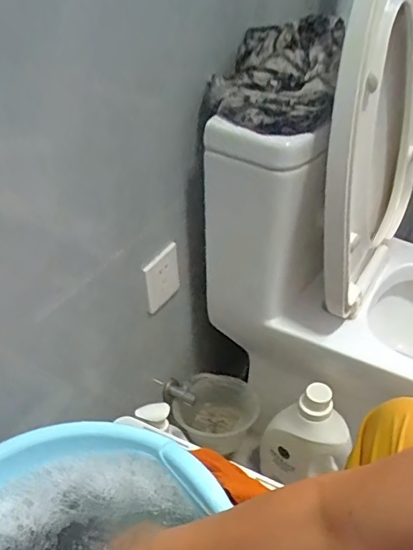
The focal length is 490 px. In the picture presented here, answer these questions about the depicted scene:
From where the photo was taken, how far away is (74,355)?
846 millimetres

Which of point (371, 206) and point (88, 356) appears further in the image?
point (371, 206)

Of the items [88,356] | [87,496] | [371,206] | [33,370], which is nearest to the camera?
[87,496]

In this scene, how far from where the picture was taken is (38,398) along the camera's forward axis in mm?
767

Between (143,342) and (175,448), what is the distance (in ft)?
1.50

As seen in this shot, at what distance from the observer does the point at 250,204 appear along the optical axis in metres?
0.82

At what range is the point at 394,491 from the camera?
0.28 m

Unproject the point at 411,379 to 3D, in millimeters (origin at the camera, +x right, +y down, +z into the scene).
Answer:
(339, 177, 791)

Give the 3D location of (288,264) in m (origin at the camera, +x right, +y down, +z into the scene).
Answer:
(0.142, -0.003, 0.905)

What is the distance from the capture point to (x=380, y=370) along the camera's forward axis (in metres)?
0.81

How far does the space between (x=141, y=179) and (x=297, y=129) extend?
0.856ft

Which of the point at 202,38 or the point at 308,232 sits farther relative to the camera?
the point at 202,38

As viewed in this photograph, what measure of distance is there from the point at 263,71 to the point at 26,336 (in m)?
0.51

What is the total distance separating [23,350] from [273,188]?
0.45 m

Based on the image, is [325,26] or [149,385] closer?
[325,26]

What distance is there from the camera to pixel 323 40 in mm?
777

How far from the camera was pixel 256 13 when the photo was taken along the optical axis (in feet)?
4.03

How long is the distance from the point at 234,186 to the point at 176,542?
52.8 centimetres

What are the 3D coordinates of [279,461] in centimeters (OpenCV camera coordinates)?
(15.2, 39.4, 96.5)

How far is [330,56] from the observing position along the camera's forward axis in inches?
30.72

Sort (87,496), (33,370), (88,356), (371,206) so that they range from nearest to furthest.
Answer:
(87,496) → (33,370) → (88,356) → (371,206)

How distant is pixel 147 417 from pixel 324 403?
316mm

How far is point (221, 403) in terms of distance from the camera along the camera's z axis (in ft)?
3.49
